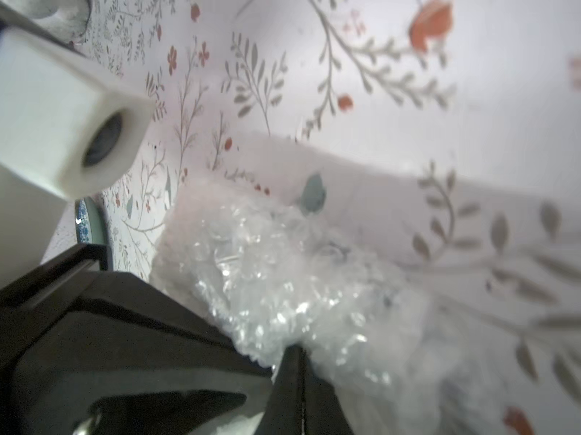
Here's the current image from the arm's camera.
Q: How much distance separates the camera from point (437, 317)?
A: Maybe 6.9 cm.
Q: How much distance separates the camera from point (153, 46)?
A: Maybe 19.7 cm.
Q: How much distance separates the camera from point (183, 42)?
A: Maybe 16.3 cm.
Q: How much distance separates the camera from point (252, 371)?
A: Maybe 9.4 cm.
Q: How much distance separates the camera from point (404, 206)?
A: Maybe 7.4 cm.
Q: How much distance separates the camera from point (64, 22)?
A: Maybe 31.3 cm.
